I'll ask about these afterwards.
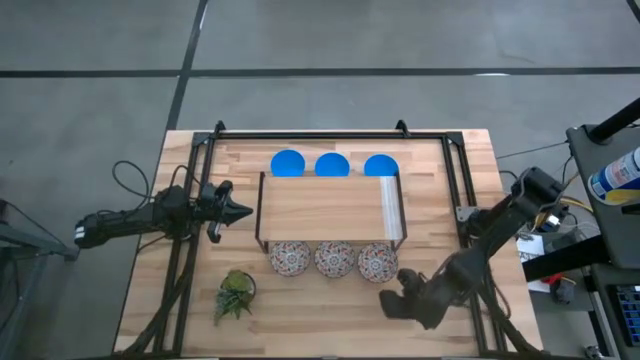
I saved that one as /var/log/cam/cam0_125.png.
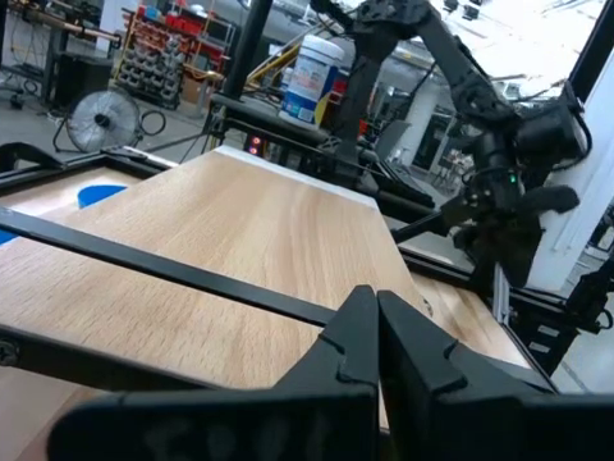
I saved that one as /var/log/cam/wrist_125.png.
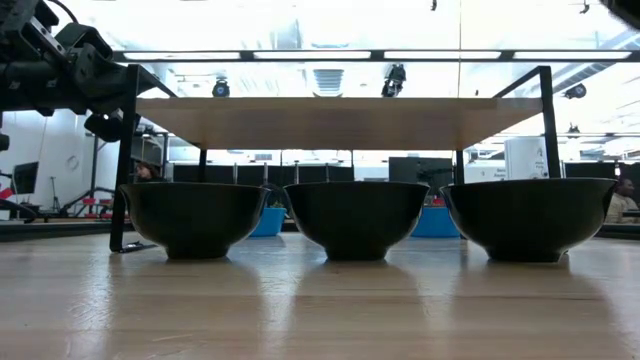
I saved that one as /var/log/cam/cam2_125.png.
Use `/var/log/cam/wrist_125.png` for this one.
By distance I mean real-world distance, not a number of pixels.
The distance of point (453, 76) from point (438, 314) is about 37 cm.
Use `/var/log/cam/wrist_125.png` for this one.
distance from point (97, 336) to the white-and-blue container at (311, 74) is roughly 101 cm
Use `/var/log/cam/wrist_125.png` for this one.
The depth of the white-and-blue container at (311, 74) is 105 cm.
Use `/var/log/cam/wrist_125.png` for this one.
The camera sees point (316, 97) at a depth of 106 cm.
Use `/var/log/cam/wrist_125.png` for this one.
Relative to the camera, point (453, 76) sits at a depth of 57 cm.
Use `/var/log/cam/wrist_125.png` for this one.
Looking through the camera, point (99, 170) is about 74 cm away.
